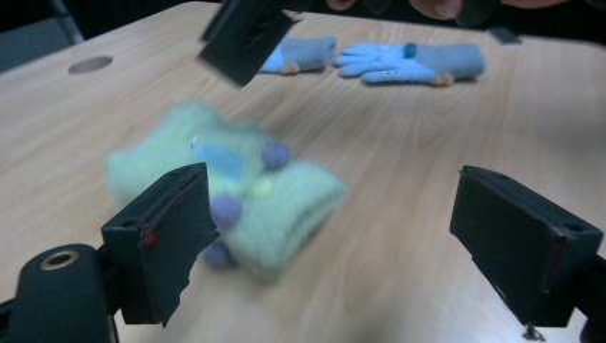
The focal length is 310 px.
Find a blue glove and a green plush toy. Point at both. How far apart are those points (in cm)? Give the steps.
Blue glove: pixel (410, 62), depth ≈ 29.6 cm
Green plush toy: pixel (276, 195), depth ≈ 16.1 cm
Gap in the image plane ≈ 16.6 cm
Depth gap = 29.6 - 16.1 = 13.5 cm
Straight-line distance = √(gap in the image plane² + depth gap²) = √(16.6² + 13.5²) = 21.4 cm
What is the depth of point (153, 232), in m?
0.069
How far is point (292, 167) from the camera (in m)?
0.171
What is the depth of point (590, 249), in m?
0.063
